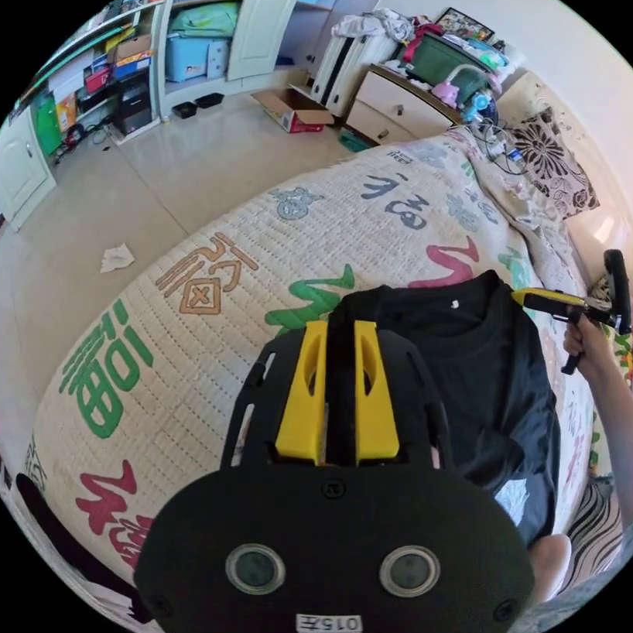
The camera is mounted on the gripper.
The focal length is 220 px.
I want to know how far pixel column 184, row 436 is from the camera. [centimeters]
12.6
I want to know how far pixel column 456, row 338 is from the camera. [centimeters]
20.8
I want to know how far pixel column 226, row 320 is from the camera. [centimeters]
16.2
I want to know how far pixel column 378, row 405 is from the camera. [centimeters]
7.2
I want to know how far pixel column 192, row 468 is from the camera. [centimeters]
11.9
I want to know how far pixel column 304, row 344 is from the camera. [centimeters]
10.3
